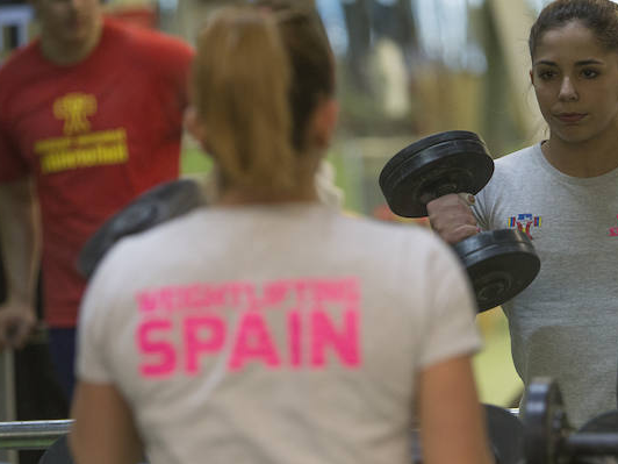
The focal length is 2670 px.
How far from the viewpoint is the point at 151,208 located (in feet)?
11.9

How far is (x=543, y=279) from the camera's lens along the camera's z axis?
15.2 feet

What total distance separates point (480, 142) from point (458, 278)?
2082mm

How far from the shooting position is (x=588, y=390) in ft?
15.0

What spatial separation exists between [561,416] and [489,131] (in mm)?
15125

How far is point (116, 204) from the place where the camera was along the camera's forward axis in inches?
272

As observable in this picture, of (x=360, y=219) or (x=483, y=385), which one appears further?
(x=483, y=385)

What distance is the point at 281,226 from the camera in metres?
2.64

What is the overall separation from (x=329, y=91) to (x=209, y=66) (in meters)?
0.18

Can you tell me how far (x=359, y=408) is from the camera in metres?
2.58

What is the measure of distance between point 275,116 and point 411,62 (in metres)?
15.4

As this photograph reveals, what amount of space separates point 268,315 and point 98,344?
200 mm

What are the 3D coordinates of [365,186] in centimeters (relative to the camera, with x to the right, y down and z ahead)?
(35, -28, 1672)

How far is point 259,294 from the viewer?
2595 millimetres

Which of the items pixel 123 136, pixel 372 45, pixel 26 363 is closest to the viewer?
pixel 123 136

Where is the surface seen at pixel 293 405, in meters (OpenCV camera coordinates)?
(-0.02, 0.17, 2.56)

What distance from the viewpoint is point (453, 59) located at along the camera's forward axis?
1822 cm

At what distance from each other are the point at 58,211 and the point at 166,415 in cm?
443

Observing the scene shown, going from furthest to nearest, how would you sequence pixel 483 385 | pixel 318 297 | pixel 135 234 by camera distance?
pixel 483 385
pixel 135 234
pixel 318 297

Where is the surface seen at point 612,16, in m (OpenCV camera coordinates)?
(0.51, -0.36, 4.49)

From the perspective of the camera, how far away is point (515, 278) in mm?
4440

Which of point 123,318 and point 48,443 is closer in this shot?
point 123,318

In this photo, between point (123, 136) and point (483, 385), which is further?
point (483, 385)
